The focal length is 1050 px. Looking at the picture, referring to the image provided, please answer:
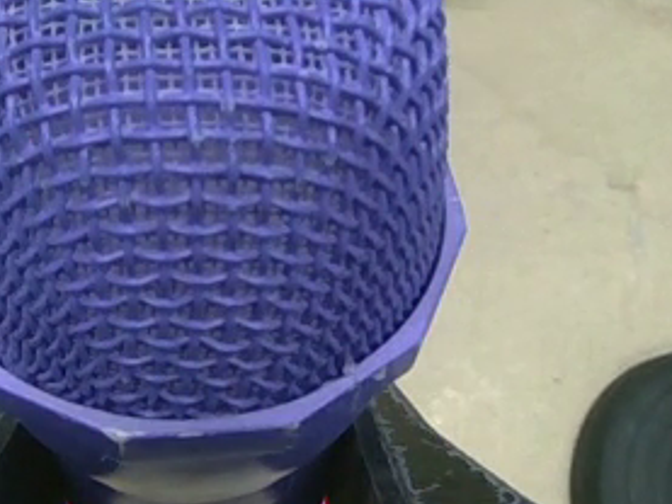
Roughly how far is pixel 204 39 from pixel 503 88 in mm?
352

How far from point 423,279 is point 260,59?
27mm

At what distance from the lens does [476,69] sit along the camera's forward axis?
41.4cm

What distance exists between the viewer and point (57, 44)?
0.073 meters

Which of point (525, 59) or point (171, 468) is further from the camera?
point (525, 59)

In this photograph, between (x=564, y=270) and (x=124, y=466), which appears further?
(x=564, y=270)

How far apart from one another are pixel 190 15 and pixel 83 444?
0.125 ft

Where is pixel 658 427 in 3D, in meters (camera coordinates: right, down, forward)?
(0.109, 0.060, 0.371)

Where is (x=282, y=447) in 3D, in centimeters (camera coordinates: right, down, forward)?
(-0.5, 1.7, 9.4)

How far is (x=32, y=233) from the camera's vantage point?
7.7 centimetres

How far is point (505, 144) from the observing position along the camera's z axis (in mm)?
407

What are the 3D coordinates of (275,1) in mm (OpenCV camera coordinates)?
(-5, -18, 76)

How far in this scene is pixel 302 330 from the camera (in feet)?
0.275

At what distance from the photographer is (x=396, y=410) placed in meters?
0.114

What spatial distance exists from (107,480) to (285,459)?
0.056 feet

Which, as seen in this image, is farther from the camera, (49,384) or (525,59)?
(525,59)

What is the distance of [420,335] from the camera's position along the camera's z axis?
0.092 metres

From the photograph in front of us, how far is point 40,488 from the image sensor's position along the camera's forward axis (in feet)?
0.349

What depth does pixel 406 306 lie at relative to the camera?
9.1 centimetres

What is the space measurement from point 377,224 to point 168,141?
1.9 cm
